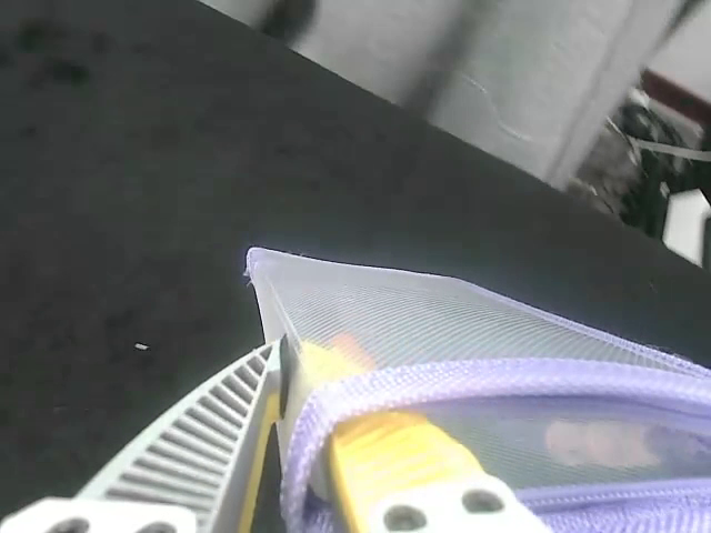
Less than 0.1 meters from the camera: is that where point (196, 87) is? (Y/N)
N

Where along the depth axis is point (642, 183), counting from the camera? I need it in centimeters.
99.3 centimeters

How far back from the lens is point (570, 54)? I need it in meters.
0.423 meters

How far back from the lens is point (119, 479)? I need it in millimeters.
80 millimeters

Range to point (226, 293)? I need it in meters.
0.296 meters

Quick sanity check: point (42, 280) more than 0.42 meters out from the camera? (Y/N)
N

